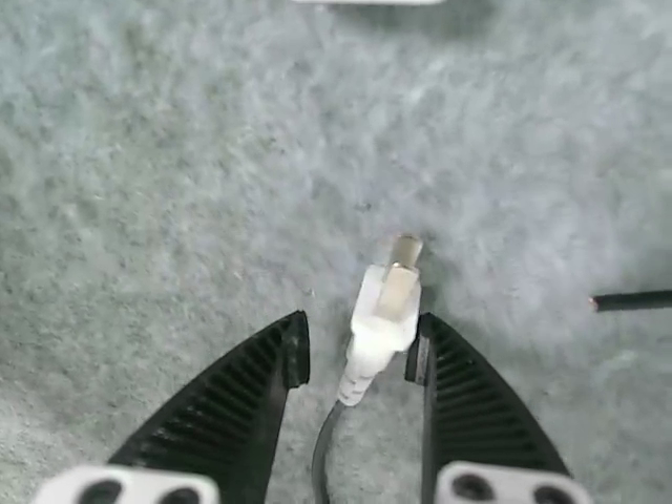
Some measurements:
### distance camera the surface at column 419, row 392
approx. 5.4 inches

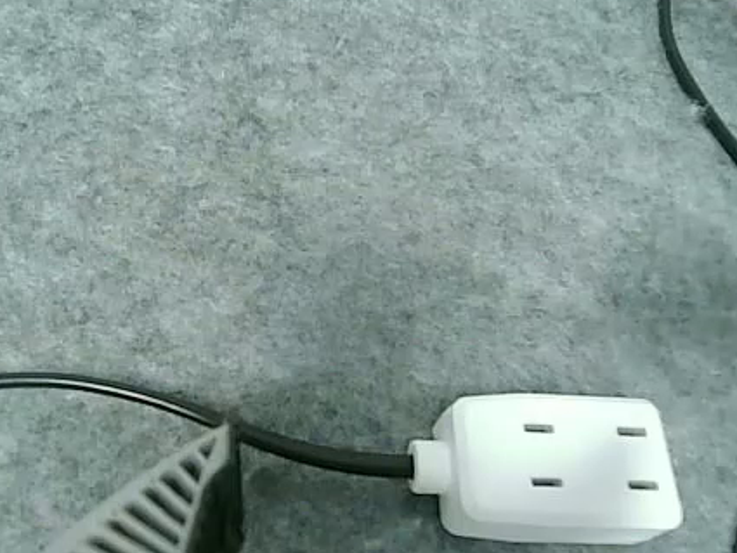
### distance camera the white outlet socket at column 560, row 468
approx. 6.6 inches

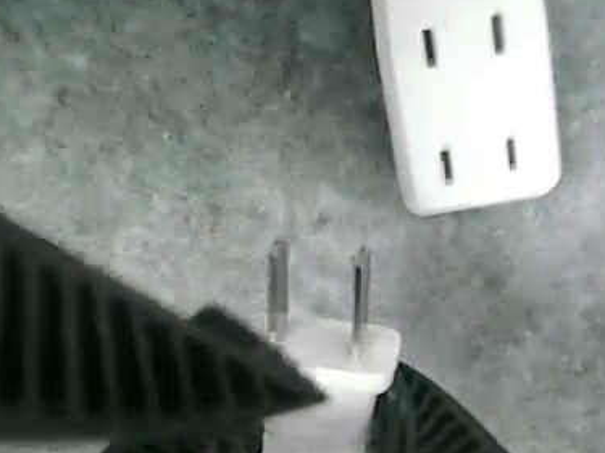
### distance camera the two-prong plug at column 329, row 353
approx. 4.3 inches

